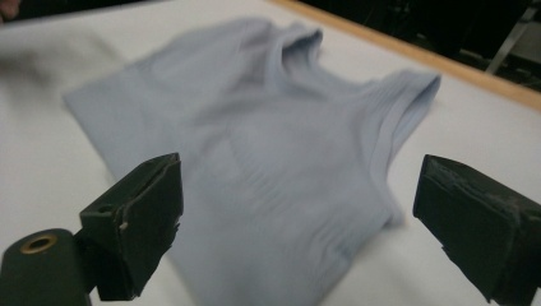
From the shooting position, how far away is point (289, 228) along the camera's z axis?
0.634 feet

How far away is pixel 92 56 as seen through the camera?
37.2 centimetres

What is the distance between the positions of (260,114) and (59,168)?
0.179 m

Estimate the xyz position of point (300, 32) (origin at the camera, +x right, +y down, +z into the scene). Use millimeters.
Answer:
(40, -159, 365)

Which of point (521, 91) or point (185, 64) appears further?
point (521, 91)

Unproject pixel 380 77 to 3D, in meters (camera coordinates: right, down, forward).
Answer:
(0.147, -0.100, 0.367)

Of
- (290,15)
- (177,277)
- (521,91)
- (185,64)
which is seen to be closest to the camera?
(177,277)

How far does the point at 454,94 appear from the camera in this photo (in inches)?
13.51

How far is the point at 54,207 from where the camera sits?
204mm

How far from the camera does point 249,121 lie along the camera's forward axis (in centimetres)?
25.6

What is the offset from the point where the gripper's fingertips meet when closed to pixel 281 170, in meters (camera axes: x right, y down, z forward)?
(0.000, 0.008, 0.113)

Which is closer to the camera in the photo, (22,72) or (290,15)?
(22,72)

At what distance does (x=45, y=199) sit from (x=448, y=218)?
257mm

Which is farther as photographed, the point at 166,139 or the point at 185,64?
the point at 185,64

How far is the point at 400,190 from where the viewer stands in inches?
8.97

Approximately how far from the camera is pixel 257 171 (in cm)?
22.2

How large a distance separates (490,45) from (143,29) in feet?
6.106

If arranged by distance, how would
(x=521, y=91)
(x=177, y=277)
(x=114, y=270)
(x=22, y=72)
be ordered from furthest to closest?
(x=521, y=91) > (x=22, y=72) > (x=177, y=277) > (x=114, y=270)

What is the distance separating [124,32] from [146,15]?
7.6cm

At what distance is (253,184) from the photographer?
0.215 meters

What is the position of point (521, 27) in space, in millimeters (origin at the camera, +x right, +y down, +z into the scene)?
(1256, -627, 1382)

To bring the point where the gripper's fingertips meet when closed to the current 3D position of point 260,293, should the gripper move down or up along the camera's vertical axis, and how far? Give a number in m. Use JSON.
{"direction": "down", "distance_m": 0.077}

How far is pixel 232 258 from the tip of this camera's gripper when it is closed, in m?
0.096

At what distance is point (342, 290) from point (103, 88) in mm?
321

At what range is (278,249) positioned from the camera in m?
0.183

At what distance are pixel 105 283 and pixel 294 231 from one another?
0.141 meters

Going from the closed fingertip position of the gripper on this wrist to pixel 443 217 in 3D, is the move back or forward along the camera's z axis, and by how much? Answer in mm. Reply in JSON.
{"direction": "back", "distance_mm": 33}
